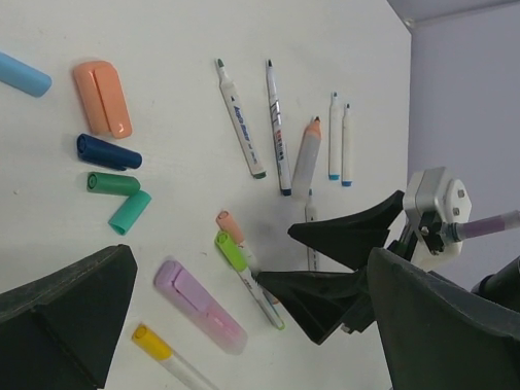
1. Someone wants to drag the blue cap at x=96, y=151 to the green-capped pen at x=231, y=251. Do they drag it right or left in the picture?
right
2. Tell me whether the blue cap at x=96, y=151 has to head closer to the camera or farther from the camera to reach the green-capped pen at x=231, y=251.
farther
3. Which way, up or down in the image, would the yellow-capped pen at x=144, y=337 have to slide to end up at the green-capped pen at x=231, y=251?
up
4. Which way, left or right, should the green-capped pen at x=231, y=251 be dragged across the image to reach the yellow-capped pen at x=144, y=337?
left
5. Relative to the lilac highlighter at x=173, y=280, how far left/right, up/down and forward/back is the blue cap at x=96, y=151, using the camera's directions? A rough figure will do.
0.03 m to the left, then 0.08 m up, then 0.05 m back
